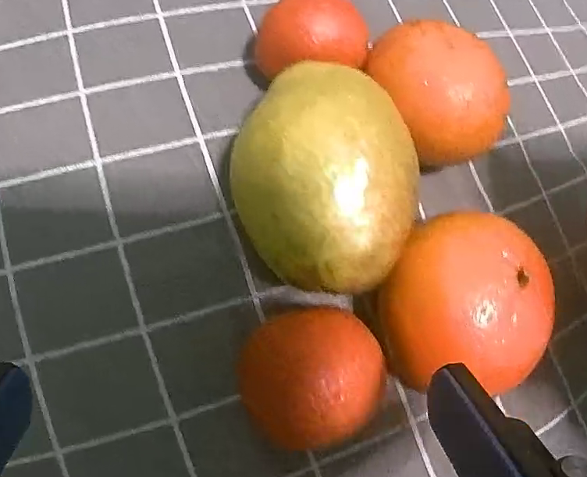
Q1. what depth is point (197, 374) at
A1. That's 0.155m.

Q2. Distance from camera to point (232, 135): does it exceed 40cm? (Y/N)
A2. N

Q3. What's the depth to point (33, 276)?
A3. Roughly 0.146m from the viewpoint.

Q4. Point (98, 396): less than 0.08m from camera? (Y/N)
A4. N

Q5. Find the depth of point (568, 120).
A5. 0.246m from the camera.

